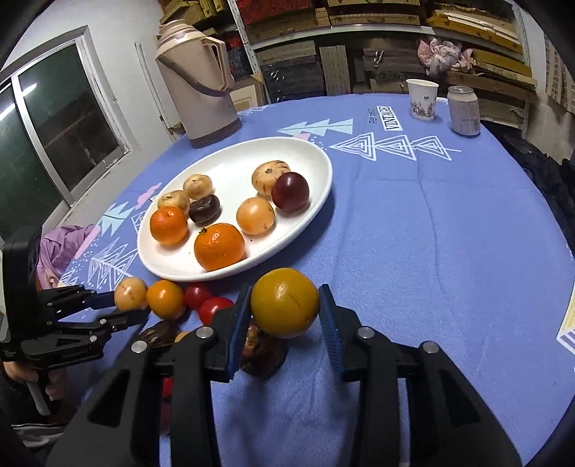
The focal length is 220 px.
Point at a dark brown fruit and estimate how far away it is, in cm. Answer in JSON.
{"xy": [290, 192], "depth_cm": 20.5}
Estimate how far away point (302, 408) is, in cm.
11.0
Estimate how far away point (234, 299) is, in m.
0.184
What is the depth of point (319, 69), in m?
1.063
